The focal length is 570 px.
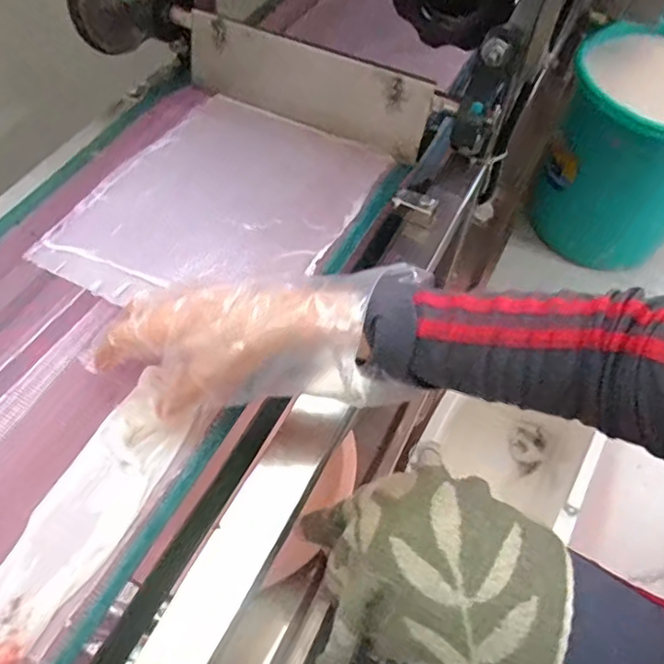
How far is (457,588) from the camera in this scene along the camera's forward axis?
1.254 ft

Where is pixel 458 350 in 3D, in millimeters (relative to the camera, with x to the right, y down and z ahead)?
(76, 11, 346)

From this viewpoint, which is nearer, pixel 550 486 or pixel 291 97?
pixel 291 97

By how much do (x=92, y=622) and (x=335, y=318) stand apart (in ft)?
0.759

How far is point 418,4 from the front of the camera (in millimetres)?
292

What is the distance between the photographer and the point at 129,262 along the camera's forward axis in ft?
1.590

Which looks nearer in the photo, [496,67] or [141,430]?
[141,430]

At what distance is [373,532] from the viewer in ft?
1.338

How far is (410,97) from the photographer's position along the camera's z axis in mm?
541

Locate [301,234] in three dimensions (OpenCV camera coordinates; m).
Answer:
(-0.028, -0.087, 0.516)

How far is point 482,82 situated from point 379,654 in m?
0.492

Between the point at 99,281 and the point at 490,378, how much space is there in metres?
0.321

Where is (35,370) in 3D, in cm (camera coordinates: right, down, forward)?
(-32.1, 4.1, 62.2)

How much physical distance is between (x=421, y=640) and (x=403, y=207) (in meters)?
0.361

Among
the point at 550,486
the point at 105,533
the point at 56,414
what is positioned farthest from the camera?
the point at 550,486

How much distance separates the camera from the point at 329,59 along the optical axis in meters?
0.547

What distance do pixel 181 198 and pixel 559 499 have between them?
0.721 m

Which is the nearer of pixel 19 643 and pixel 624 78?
pixel 19 643

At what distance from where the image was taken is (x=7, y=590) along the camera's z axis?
34.9cm

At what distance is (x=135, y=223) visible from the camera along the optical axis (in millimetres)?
507

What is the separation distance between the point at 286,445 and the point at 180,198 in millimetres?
243

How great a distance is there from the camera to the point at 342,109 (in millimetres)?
568

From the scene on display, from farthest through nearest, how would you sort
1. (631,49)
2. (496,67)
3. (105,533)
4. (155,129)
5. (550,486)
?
(631,49) > (550,486) > (155,129) > (496,67) > (105,533)
